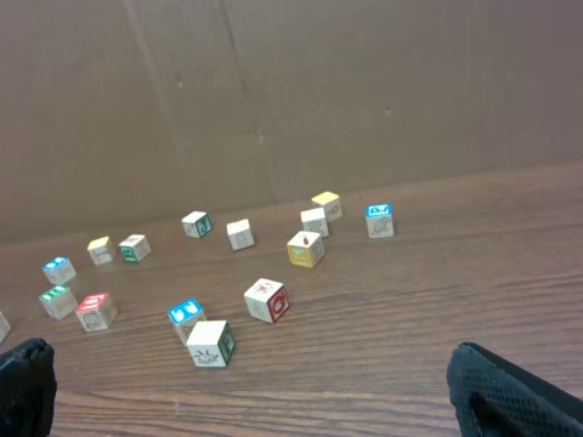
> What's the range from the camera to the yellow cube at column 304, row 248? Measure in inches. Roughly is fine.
~18 in
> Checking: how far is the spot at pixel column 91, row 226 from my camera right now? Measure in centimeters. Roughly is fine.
~77 cm
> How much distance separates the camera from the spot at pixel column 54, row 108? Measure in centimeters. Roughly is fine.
~66 cm
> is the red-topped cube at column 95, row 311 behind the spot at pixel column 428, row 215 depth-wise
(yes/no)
no
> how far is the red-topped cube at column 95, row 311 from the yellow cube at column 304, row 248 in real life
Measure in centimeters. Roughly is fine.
~25 cm
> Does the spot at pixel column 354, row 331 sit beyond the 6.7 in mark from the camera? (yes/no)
yes
